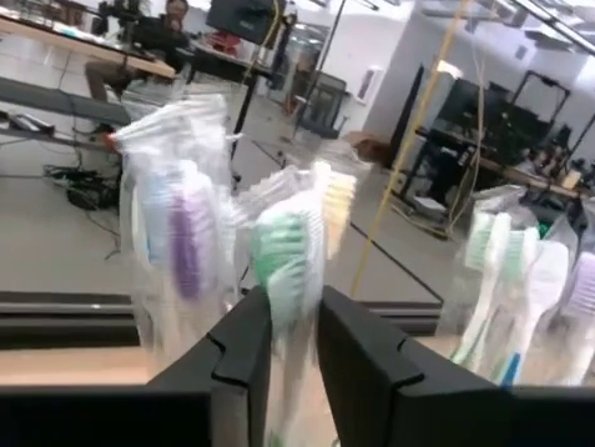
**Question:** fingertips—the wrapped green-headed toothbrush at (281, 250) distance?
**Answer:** 0.7 inches

